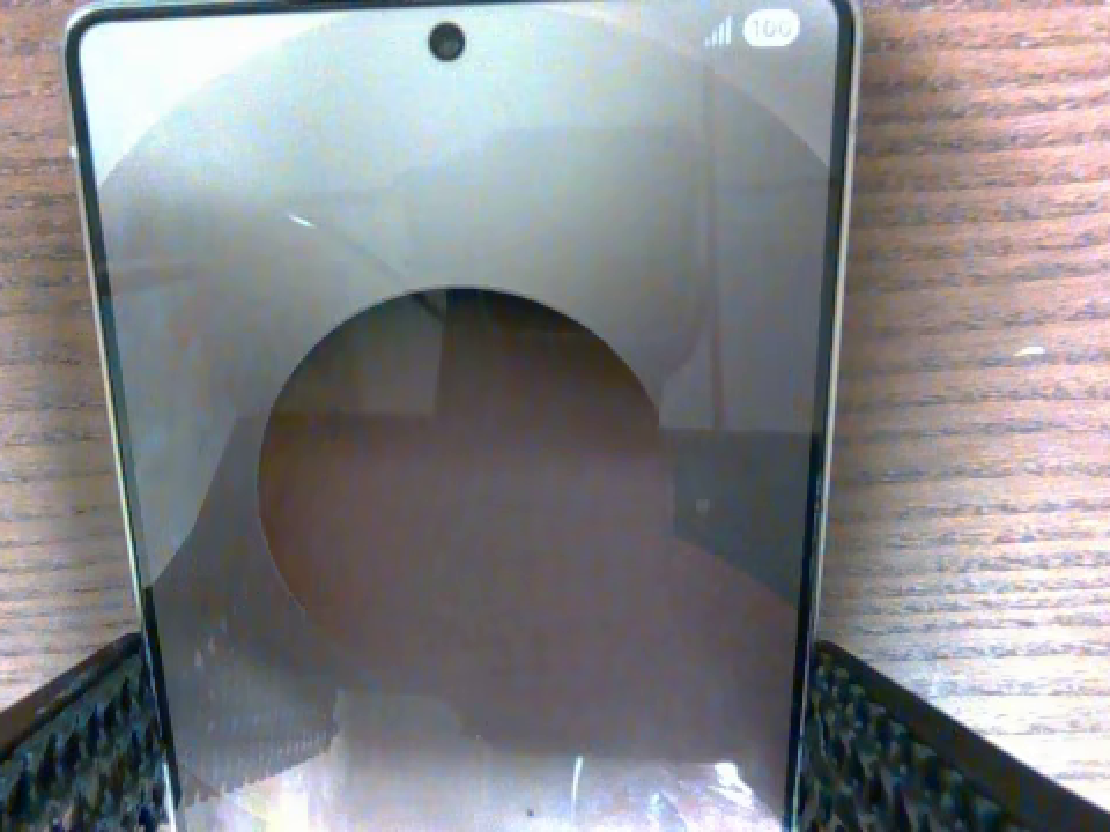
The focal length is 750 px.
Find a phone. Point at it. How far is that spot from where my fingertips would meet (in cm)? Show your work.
Where the fingertips would meet: pixel (490, 682), depth ≈ 9.5 cm
Phone: pixel (463, 218), depth ≈ 7.4 cm
Forward = object depth − fingertip depth = 7.4 − 9.5 = -2.1 cm
Right of the fingertips ≈ -0.2 cm
Down from the fingertips ≈ -5.3 cm
Total distance = √(forward² + right² + down²) = √((-2.1)² + (-0.2)² + (-5.3)²) = 5.7 cm
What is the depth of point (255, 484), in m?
0.08
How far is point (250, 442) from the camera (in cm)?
8.0
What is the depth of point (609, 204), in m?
0.07
